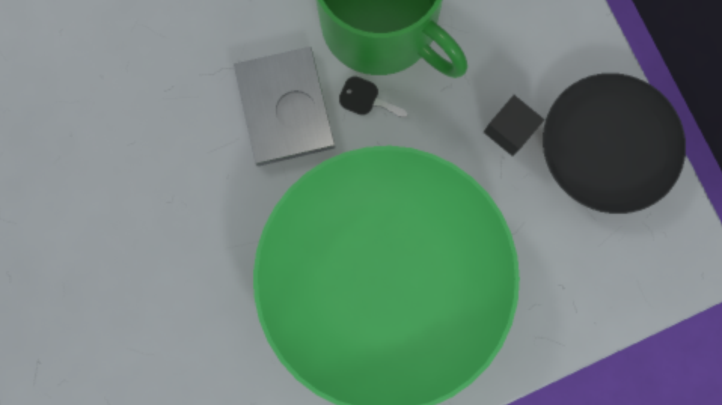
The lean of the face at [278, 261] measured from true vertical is 42°.
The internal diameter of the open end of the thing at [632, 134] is 99 mm.
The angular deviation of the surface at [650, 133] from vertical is 90°.
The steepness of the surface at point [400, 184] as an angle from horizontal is 38°.
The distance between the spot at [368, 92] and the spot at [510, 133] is 107 mm.
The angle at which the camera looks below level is 83°.
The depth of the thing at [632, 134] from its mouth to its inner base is 13 mm.
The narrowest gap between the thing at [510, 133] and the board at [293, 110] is 107 mm.
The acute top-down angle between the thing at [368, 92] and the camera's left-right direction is 23°.
